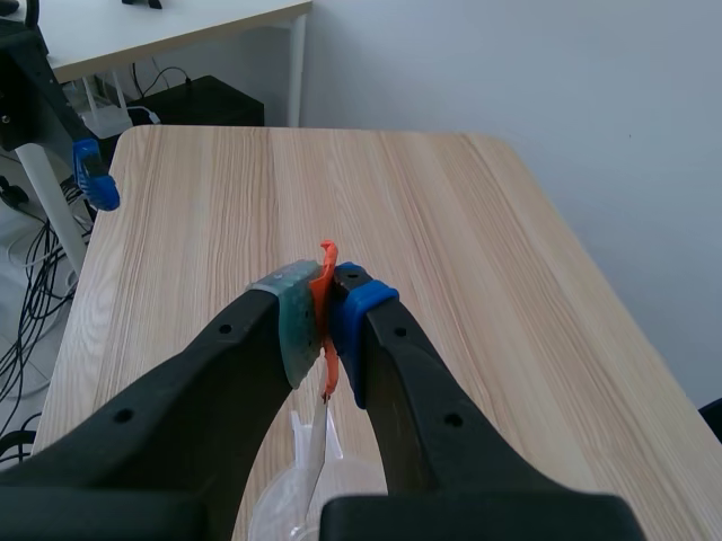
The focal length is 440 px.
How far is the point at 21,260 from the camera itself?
1.339m

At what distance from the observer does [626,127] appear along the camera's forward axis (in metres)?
0.747

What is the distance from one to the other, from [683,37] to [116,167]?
811 mm

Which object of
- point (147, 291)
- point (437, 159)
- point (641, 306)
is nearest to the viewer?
point (147, 291)

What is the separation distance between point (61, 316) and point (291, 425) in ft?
3.936

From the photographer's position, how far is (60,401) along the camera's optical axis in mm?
356

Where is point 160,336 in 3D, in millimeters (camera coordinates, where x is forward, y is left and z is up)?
(406, 192, -63)

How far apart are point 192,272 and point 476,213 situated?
364 millimetres

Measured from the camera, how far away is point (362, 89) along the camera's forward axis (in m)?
1.072

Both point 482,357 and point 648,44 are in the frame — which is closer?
point 482,357

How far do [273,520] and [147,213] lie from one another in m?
0.367

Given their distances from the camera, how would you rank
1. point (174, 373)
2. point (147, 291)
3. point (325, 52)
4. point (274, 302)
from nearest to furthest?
1. point (174, 373)
2. point (274, 302)
3. point (147, 291)
4. point (325, 52)

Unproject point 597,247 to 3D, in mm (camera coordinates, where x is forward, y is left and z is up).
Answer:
(897, -469, 43)

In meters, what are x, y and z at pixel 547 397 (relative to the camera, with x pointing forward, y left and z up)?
(0.425, -0.174, -0.125)

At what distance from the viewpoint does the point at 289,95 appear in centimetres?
116.6

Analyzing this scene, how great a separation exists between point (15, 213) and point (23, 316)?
16.85 inches

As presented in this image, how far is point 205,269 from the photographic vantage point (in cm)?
46.4

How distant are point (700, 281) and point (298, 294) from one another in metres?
0.927

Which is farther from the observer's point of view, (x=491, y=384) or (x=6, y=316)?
(x=6, y=316)

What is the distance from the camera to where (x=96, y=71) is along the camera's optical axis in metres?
0.726

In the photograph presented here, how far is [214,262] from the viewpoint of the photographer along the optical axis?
472 mm

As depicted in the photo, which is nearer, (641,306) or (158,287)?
(158,287)

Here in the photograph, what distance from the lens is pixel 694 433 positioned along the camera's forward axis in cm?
42.2
